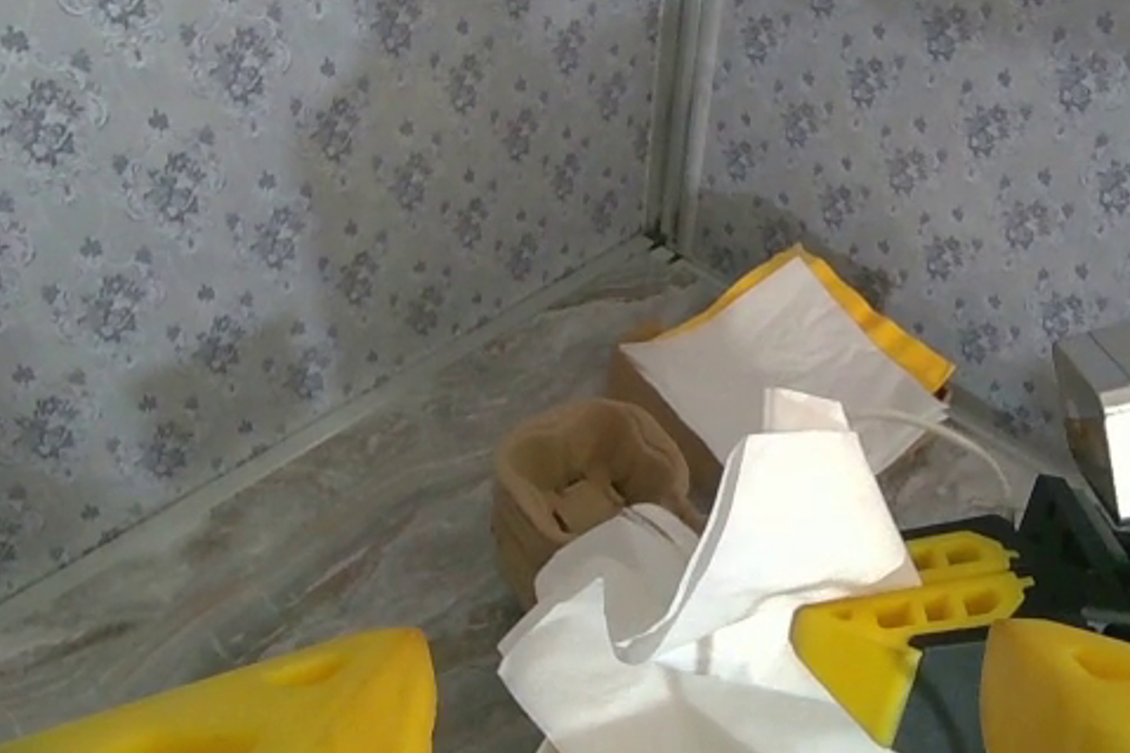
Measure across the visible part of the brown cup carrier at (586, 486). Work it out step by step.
Real size ~ 12.2 cm
Edges: (493, 528), (676, 447)
Apparent size = sqrt((676 - 493)**2 + (528 - 447)**2) = 200 px
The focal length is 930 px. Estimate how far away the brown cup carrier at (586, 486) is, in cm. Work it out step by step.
Distance = focal length * real size / apparent size = 930 * 12.2 / 200 = 56.7 cm
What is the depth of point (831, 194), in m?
0.899
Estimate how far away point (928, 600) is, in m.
0.255
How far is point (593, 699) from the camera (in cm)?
29.3
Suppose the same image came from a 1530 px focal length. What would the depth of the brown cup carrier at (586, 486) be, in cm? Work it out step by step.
Distance = focal length * real size / apparent size = 1530 * 12.2 / 200 = 93.3 cm
